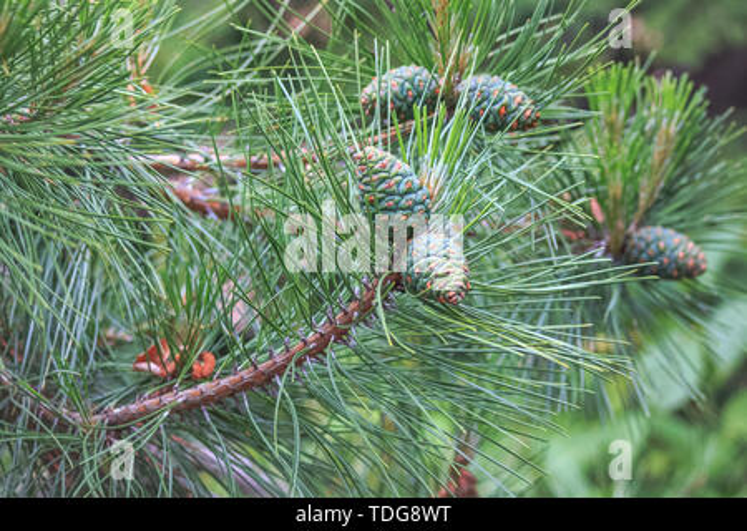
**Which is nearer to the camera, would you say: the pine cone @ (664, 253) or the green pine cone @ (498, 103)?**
Of the green pine cone @ (498, 103) and the pine cone @ (664, 253), the one nearer the lens is the green pine cone.

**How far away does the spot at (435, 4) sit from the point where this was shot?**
The distance between the lens and the spot at (435, 4) is 80.3 centimeters.

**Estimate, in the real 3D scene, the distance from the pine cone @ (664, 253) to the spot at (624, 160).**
A string stretched from the pine cone @ (664, 253) to the spot at (624, 160) would measure 8.1 centimeters.

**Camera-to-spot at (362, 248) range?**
Seen from the camera, the spot at (362, 248) lies at a depth of 68.5 centimeters.

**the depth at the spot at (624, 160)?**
The distance between the lens and the spot at (624, 160) is 93.0 centimeters.

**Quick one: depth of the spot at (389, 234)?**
Relative to the camera, the spot at (389, 234) sits at a depth of 68.6 centimeters.

